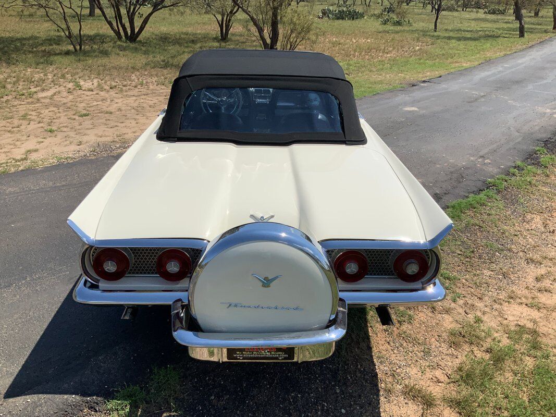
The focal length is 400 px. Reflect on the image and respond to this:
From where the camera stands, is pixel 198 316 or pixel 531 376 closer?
pixel 198 316

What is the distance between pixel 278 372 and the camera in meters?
2.67

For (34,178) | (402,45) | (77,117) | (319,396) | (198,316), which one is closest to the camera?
(198,316)

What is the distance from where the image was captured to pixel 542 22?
128ft

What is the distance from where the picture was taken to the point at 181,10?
36.5 m

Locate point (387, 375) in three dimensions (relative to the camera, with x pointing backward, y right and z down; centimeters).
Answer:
(-268, 74, 112)

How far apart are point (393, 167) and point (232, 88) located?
59.7 inches

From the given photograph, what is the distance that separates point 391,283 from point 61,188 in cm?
460

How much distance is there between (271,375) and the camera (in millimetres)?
2646

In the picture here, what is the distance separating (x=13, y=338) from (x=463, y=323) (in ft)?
11.2

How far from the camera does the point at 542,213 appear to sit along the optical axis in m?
4.91

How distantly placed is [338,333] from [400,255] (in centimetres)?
60

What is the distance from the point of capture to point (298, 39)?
18.3 m

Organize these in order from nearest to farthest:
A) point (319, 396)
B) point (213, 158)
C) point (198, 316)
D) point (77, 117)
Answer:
1. point (198, 316)
2. point (319, 396)
3. point (213, 158)
4. point (77, 117)

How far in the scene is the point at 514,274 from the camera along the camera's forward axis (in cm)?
377

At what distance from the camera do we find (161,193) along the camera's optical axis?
255 cm

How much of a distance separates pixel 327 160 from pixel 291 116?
692 mm

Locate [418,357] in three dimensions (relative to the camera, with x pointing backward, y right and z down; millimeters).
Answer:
(-2834, 1002, 1060)

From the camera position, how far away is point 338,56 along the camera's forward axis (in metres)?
19.1

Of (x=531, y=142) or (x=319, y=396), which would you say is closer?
(x=319, y=396)

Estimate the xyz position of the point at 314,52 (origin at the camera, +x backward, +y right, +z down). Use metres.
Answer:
(-4.47, 0.41, -1.75)

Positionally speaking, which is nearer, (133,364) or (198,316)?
(198,316)

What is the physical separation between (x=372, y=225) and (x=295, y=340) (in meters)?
0.78
